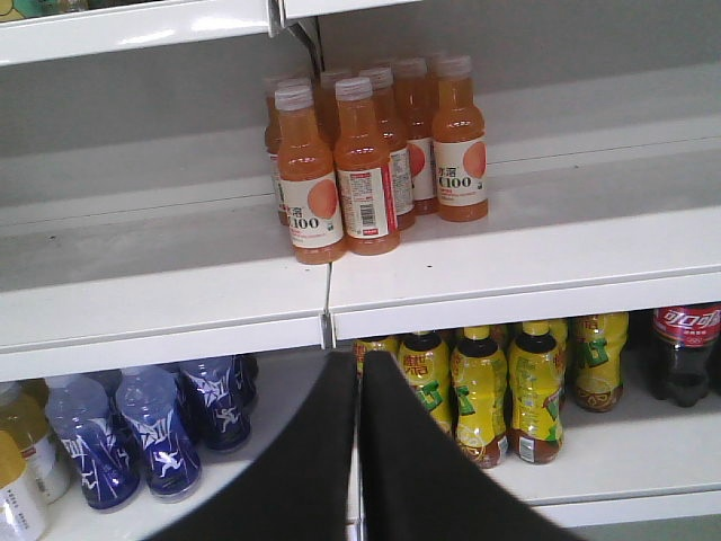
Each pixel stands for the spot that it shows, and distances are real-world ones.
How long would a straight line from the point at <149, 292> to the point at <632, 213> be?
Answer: 57.6 centimeters.
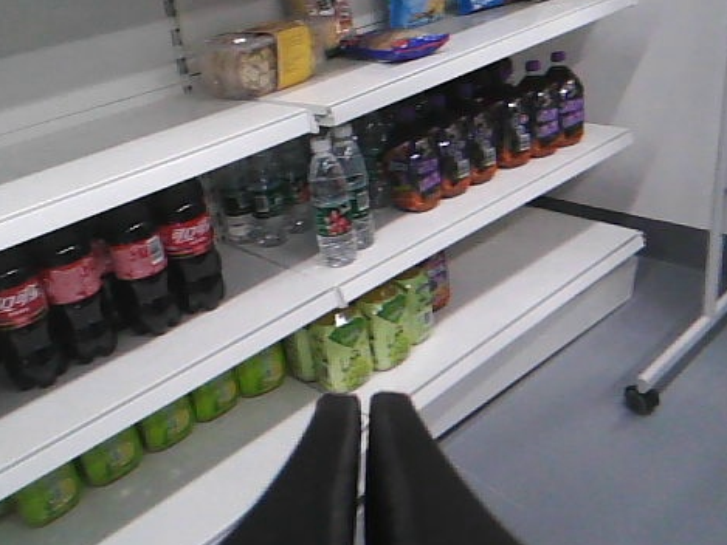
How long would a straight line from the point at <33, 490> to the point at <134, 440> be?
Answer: 16.8 centimeters.
